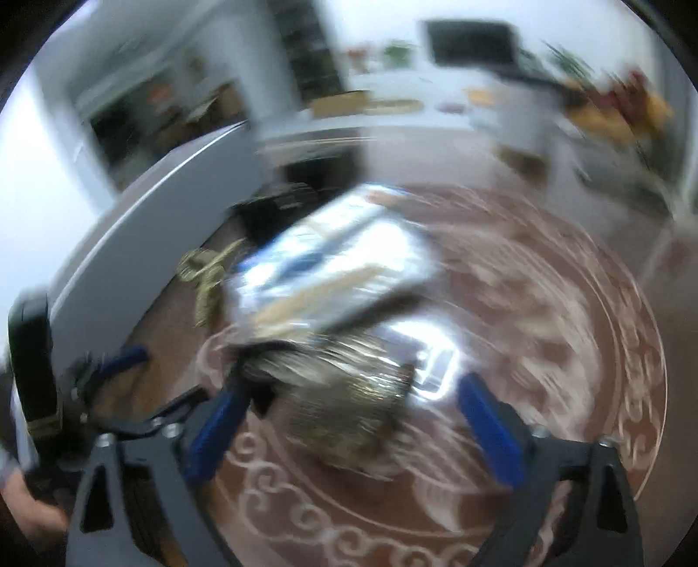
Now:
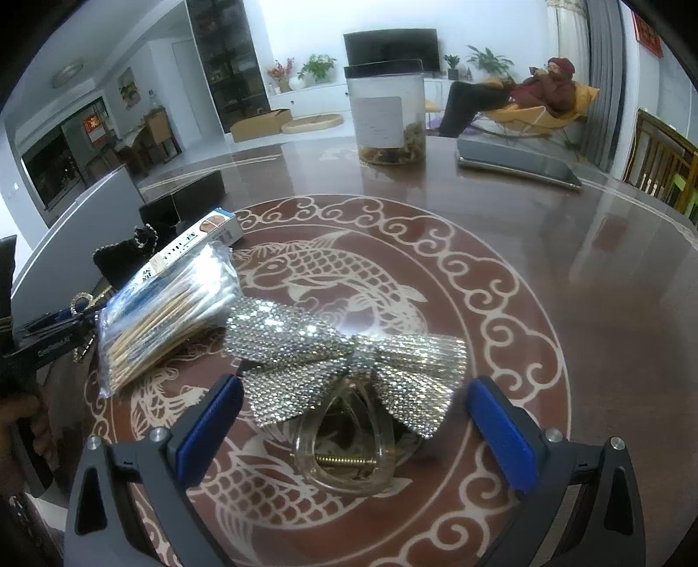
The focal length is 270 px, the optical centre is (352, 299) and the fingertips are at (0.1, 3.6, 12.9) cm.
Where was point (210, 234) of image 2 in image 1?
[385, 208]
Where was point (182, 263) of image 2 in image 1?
[356, 231]
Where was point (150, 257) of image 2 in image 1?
[297, 221]
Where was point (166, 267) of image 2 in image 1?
[335, 234]
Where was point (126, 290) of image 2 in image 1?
[273, 252]
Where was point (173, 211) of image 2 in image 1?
[319, 177]
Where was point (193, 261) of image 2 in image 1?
[371, 231]
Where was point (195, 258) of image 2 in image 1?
[372, 228]
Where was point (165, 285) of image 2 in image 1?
[340, 252]
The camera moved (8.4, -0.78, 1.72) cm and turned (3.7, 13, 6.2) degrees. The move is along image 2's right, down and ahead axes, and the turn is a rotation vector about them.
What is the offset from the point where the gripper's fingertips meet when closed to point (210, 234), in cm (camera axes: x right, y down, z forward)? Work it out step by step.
Same point in image 1: (385, 208)
Lens distortion: too large to triangulate
Estimated depth ~ 19.1 cm
Right of the camera ~ -11.5 cm
Down from the camera ~ -5.2 cm
From the fingertips = (right, down, depth) - fingertips = (-11.5, -5.2, 19.1) - (0.1, 3.6, 12.9) = (-11.6, -8.8, 6.2) cm
Between the fingers? no
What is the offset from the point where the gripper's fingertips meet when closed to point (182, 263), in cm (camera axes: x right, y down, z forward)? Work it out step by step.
Same point in image 1: (356, 231)
Lens distortion: too large to triangulate
Estimated depth ~ 16.7 cm
Right of the camera ~ -12.5 cm
Down from the camera ~ -2.6 cm
From the fingertips = (right, down, depth) - fingertips = (-12.5, -2.6, 16.7) - (0.1, 3.6, 12.9) = (-12.6, -6.2, 3.8) cm
Between the fingers? no
